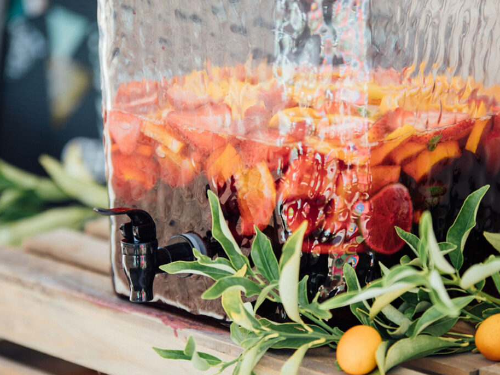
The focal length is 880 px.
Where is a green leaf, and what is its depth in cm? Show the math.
Pixel: (291, 273)
Edge pixels: (290, 318), (304, 220)
Span in pixels = sqrt((304 - 290)**2 + (318 - 220)**2) = 99 px
Physical span ~ 5.7 cm
Distance from the camera = focal length * physical span / span in pixels = 880 * 5.7 / 99 = 50.7 cm
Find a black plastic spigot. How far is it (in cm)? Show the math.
Pixel: (149, 250)
Edge pixels: (117, 207), (161, 271)
Span in pixels = sqrt((161 - 117)**2 + (271 - 207)**2) = 78 px
Physical span ~ 5.3 cm
Distance from the camera = focal length * physical span / span in pixels = 880 * 5.3 / 78 = 59.8 cm
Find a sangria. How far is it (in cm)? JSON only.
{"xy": [320, 158], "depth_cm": 56.4}
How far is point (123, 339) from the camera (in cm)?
68.5
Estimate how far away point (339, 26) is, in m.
0.555
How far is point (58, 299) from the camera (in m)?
0.747
